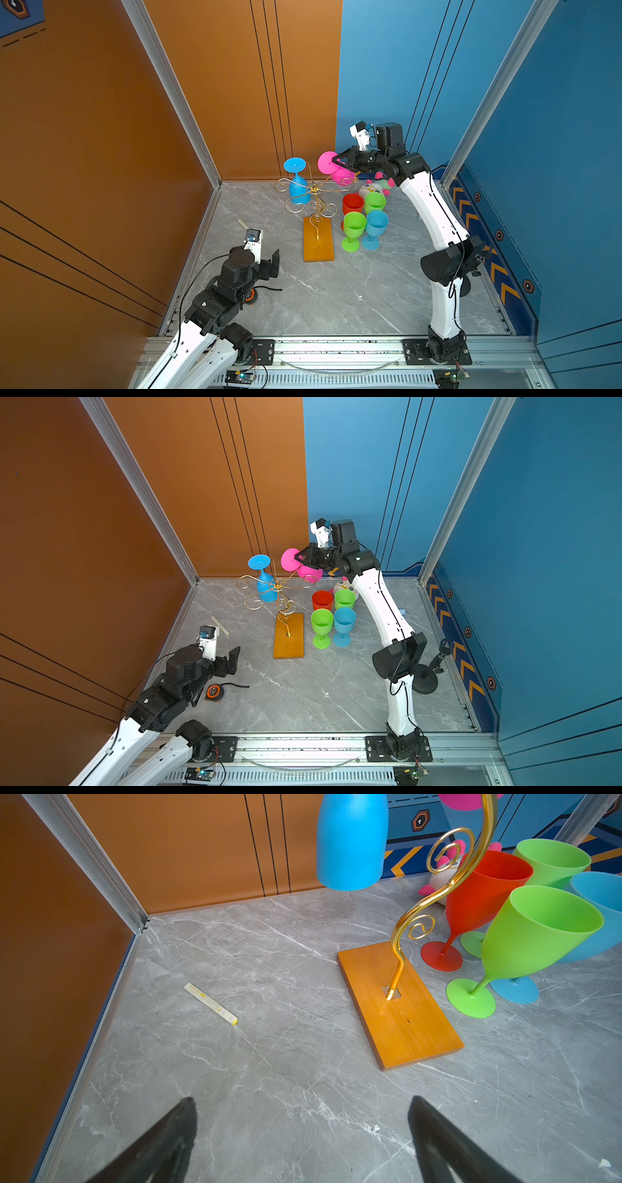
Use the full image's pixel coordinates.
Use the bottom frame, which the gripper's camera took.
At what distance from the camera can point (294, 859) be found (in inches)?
21.82

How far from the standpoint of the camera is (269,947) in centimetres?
46.7

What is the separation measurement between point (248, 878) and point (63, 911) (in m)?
0.368

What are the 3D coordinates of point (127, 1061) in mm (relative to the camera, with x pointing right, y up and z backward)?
(-275, -113, -342)

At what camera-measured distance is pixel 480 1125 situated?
0.271 metres

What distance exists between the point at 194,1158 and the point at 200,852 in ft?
1.814

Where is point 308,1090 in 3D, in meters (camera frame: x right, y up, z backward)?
(0.006, -0.138, -0.304)

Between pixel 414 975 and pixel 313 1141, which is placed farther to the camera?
pixel 414 975

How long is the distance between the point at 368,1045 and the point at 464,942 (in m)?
0.302

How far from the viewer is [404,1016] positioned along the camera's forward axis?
1.104 feet

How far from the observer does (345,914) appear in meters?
0.518

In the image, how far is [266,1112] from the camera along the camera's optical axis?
0.292m

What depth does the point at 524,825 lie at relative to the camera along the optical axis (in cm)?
59.3

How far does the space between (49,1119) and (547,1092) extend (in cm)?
69.7

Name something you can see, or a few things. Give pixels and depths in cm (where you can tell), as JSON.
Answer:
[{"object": "blue glass", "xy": [352, 841]}, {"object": "white marker", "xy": [211, 1004], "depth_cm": 38.4}]

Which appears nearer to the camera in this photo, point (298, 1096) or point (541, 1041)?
point (298, 1096)

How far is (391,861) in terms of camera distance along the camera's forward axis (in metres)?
0.601
